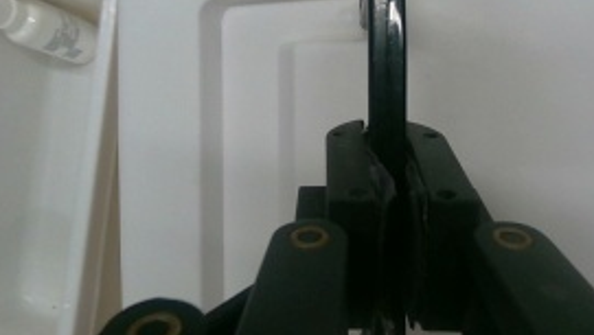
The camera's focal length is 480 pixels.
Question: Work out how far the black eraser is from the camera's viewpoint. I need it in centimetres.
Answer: I don't see any black eraser in this image.

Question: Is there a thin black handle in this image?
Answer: yes

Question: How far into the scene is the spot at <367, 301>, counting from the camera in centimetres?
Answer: That's 8.0 centimeters.

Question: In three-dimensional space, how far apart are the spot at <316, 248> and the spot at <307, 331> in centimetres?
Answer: The distance is about 1.6 centimeters.

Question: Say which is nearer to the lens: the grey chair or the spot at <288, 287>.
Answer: The camera can't see the grey chair from here.

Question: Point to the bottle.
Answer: <31, 25>

